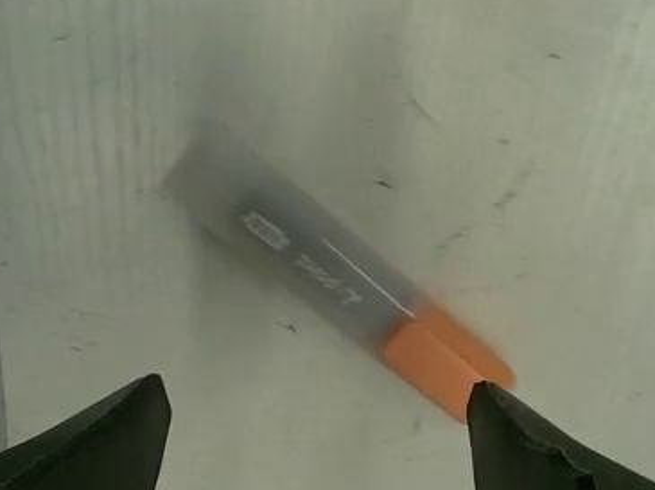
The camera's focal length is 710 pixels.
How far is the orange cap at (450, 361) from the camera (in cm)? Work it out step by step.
Physical span: about 2.2 cm
Edges: (425, 394), (472, 335)
Apparent span = sqrt((472 - 425)^2 + (394 - 335)^2) = 75 px
Depth = focal length * physical span / apparent span = 710 * 2.2 / 75 = 20.8 cm
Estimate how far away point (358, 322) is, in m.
0.20
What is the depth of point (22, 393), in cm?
21.5
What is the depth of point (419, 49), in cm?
17.2
